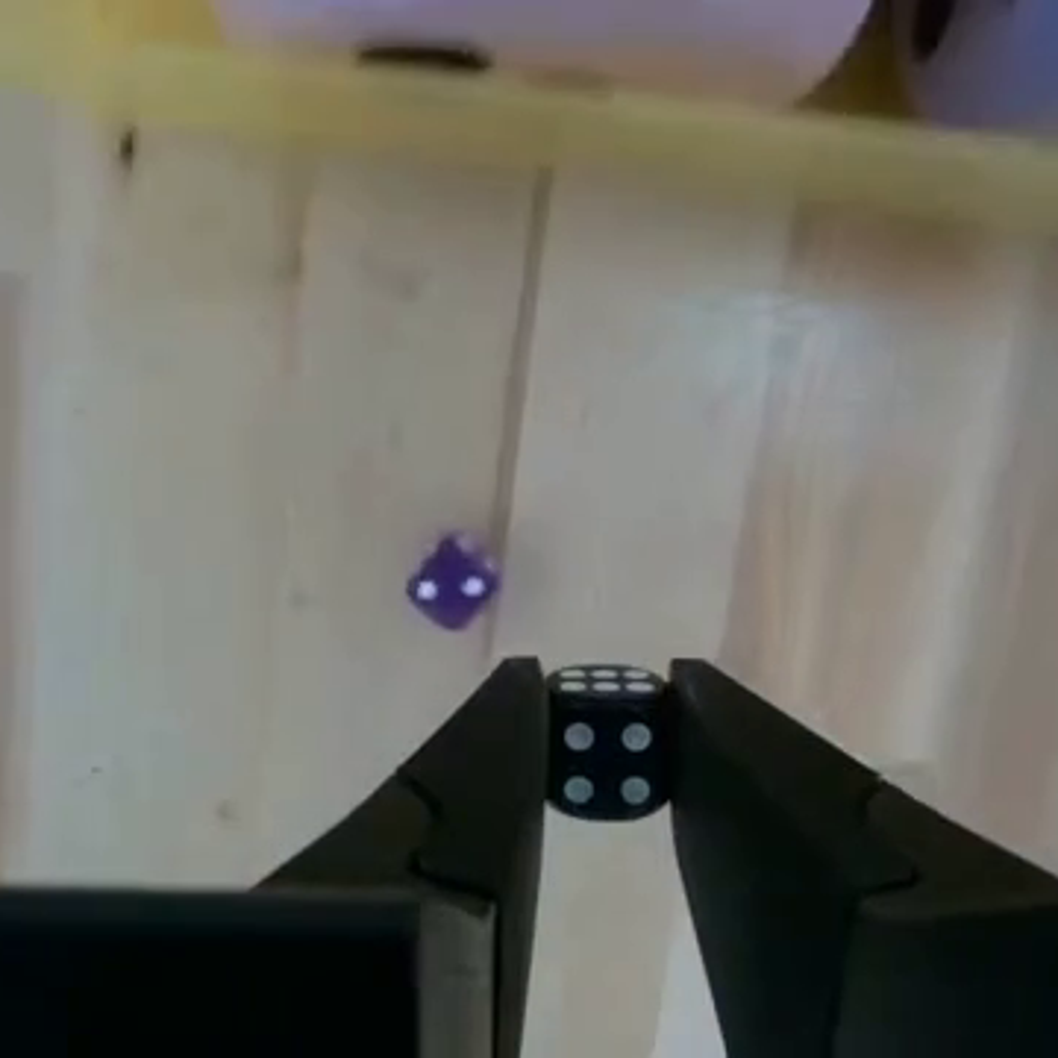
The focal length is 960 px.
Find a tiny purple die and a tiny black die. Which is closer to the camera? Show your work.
Tiny purple die: pixel (451, 583), depth: about 17.0 cm
Tiny black die: pixel (601, 745), depth: about 10.1 cm
Comparison: 10.1 < 17.0
Answer: tiny black die
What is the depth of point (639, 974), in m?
0.20
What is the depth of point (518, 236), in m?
0.17
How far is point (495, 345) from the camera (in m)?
0.18
